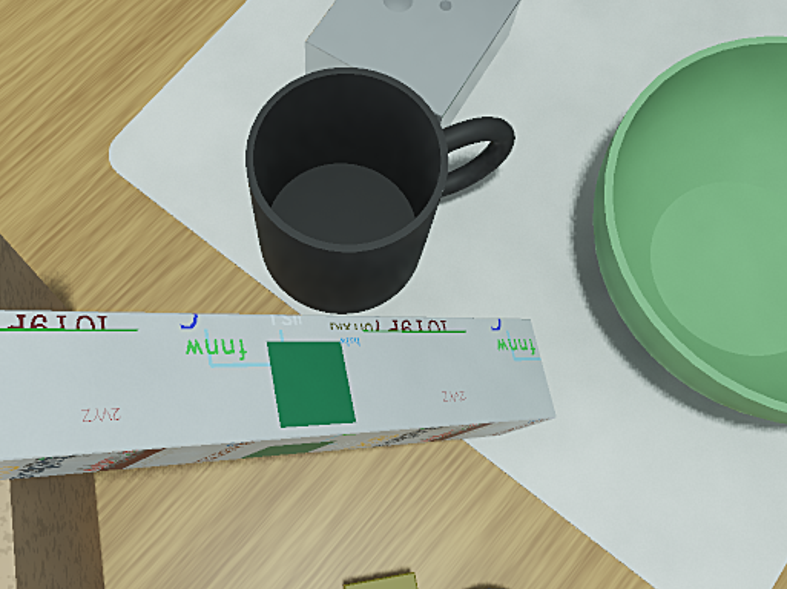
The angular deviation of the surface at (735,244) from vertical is 90°.
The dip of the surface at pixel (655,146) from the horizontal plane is 51°.
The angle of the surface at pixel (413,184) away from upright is 1°.
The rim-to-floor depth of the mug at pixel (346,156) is 85mm.
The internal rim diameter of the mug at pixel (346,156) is 71mm.
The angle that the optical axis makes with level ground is 73°.
